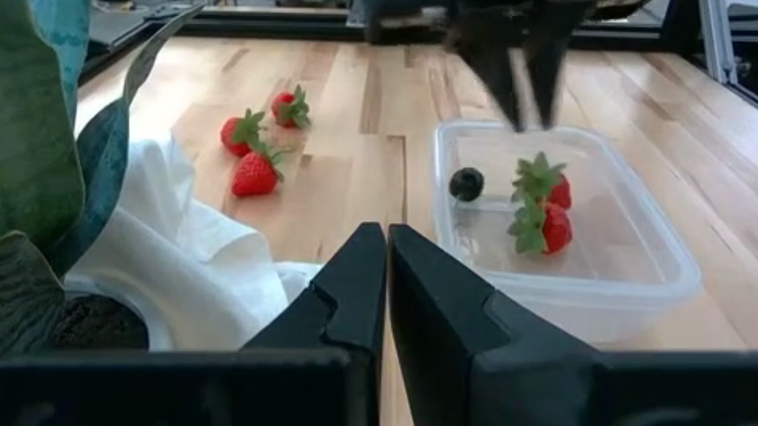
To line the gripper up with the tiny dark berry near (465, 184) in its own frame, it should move 8.5cm to the right and 9.9cm down.
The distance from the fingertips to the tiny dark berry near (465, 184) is 29.5cm.
